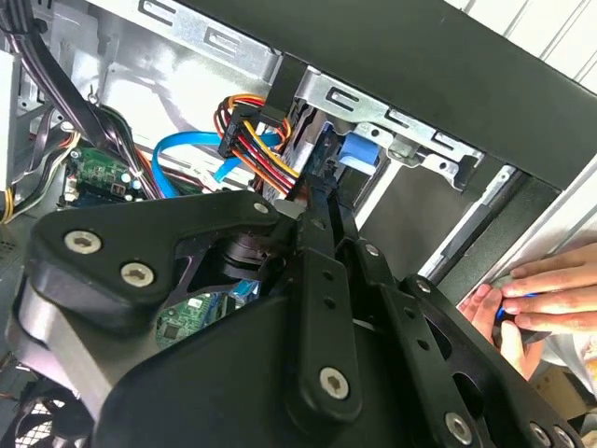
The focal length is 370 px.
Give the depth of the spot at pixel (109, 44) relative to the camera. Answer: 220mm, roughly.
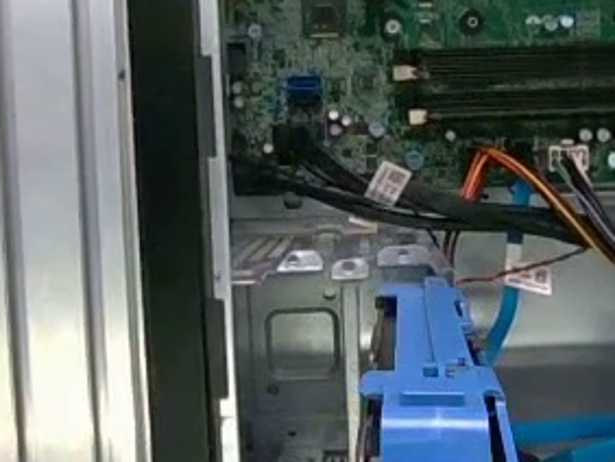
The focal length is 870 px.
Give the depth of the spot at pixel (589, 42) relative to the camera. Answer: 403mm, roughly.
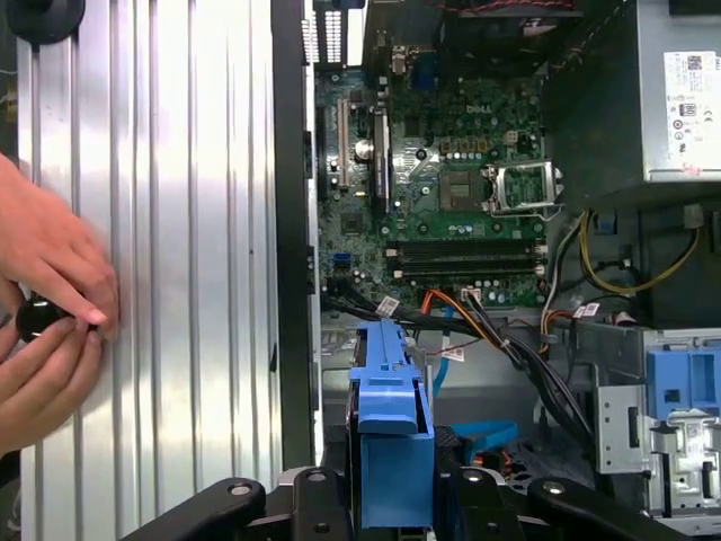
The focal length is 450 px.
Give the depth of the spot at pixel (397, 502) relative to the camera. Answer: 128mm, roughly.
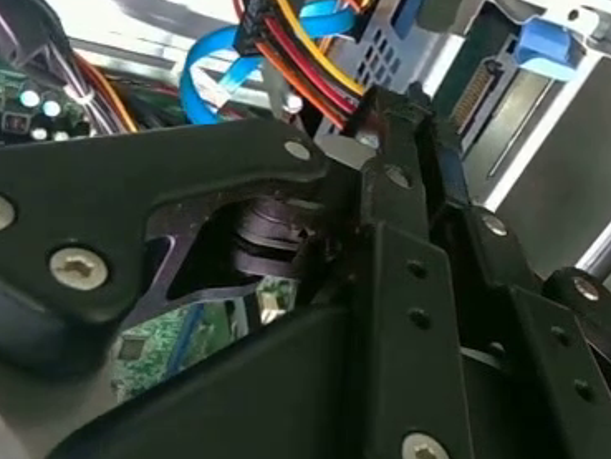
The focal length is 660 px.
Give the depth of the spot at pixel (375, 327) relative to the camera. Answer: 77mm, roughly.
